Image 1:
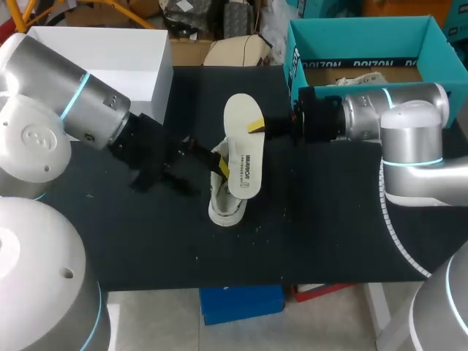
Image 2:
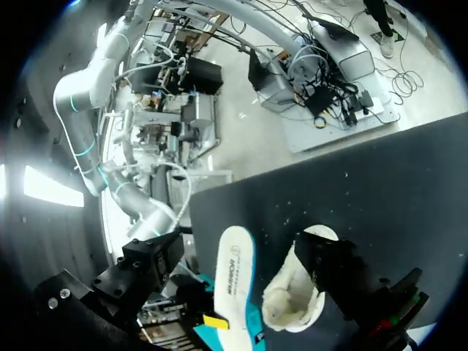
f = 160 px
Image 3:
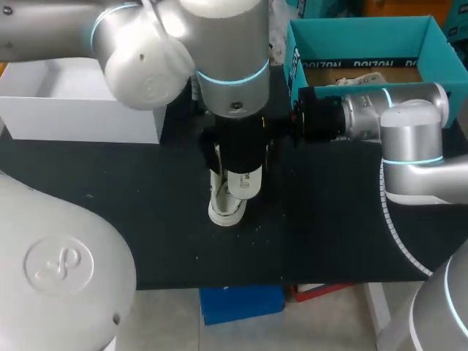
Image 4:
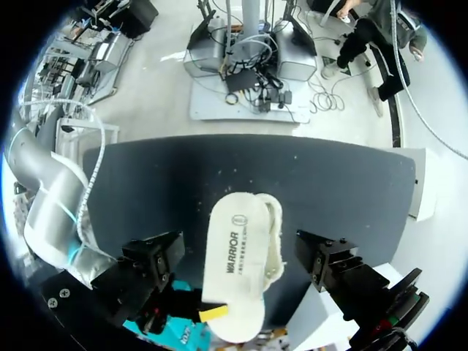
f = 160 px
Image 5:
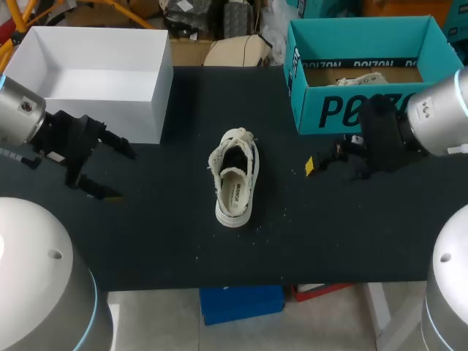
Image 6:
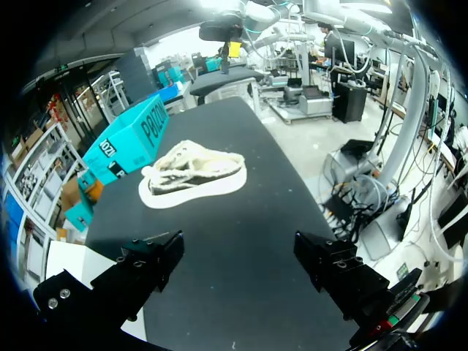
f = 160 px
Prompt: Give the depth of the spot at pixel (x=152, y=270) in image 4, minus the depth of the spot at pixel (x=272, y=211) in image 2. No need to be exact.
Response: -26 cm.

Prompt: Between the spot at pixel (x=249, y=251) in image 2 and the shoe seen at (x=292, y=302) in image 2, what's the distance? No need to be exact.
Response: 23 cm.

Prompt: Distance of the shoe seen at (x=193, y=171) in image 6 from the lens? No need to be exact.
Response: 27 cm.

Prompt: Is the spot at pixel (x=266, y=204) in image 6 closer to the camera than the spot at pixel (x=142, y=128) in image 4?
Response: Yes.

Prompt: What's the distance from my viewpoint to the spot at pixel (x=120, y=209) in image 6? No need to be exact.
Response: 35 cm.

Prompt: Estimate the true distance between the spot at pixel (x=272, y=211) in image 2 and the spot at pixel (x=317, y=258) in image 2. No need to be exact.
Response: 26 cm.

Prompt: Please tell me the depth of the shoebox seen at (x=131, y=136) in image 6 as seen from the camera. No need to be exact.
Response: 38 cm.

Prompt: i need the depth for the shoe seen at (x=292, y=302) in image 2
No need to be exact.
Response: 24 cm.

